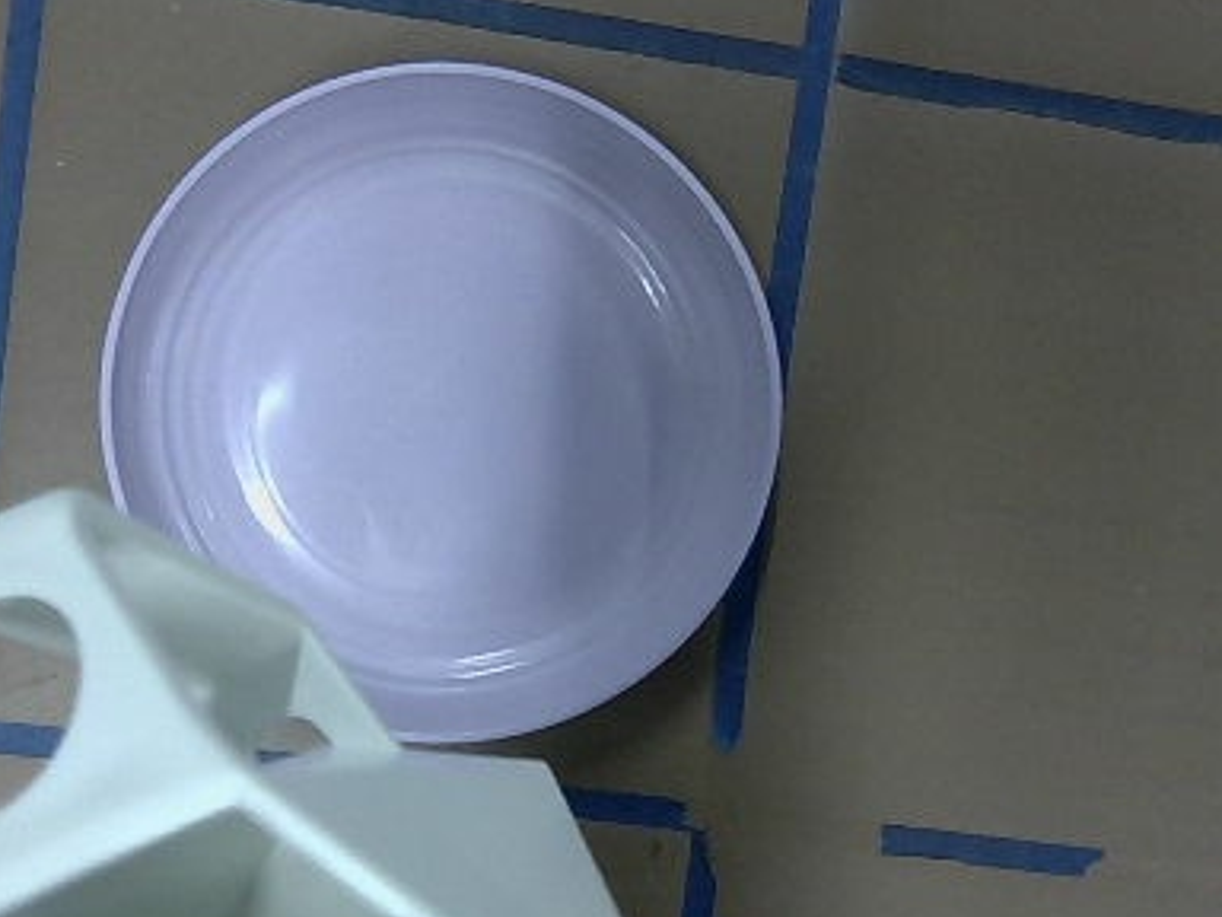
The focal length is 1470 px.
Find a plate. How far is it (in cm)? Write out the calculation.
Location: (447, 374)
Opposite edges: (197, 163), (718, 597)
Apparent size = √((718 − 197)² + (597 − 163)²) = 678 px
Real size ≈ 20.0 cm
Distance from the camera = focal length × real size ÷ apparent size = 1470 × 20.0 ÷ 678 = 43.4 cm
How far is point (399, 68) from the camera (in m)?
0.42
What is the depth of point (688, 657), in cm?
46.8
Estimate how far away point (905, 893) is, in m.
0.48
